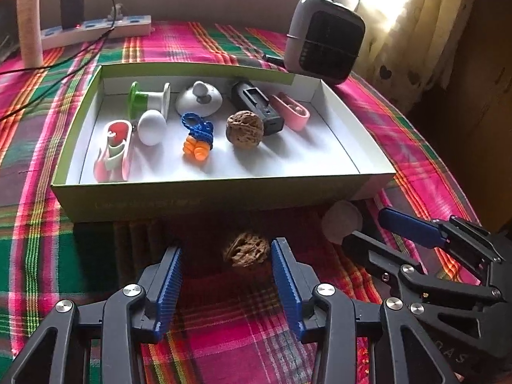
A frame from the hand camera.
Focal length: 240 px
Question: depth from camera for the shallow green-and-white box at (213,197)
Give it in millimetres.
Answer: 129 mm

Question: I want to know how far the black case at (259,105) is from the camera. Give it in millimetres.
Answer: 203 mm

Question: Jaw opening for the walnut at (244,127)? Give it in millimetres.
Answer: 29 mm

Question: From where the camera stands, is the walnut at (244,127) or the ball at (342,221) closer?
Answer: the ball

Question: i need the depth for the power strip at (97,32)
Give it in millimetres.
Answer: 298 mm

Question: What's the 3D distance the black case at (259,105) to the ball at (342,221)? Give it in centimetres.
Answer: 12.1 cm

